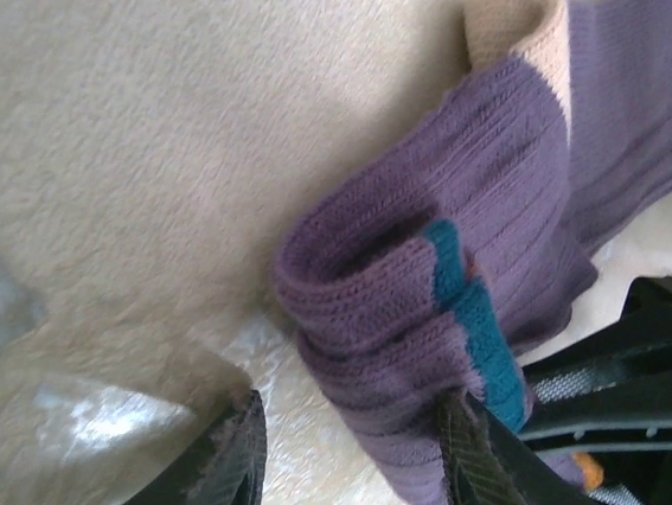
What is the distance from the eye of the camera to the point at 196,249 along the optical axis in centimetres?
8.0

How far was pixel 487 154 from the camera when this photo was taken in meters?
0.095

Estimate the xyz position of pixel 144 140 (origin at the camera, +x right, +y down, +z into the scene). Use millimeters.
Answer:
(-29, -17, 70)

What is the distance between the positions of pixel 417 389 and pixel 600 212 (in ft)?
0.405

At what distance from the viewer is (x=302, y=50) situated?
8.2 cm

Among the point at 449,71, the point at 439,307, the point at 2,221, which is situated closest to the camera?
the point at 2,221

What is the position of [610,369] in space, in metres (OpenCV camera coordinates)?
(0.074, 0.031, 0.121)

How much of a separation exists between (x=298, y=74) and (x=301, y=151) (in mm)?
14

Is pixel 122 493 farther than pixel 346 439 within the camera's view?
No

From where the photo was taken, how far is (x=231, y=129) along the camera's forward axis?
78 millimetres

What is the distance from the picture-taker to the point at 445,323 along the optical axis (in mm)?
83

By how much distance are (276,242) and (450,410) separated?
0.045m

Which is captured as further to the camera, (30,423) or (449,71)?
(449,71)

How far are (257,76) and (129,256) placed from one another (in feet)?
0.119

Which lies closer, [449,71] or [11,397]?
[11,397]

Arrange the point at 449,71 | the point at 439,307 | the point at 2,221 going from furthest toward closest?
1. the point at 449,71
2. the point at 439,307
3. the point at 2,221

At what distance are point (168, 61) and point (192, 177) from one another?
18 millimetres

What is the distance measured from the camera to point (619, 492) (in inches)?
4.86

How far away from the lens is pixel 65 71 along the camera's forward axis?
0.061 m

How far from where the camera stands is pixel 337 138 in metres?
0.092

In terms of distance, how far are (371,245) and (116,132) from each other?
0.155 feet

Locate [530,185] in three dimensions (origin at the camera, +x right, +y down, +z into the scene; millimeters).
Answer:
(44, -15, 102)

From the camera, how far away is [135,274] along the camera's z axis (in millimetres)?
74
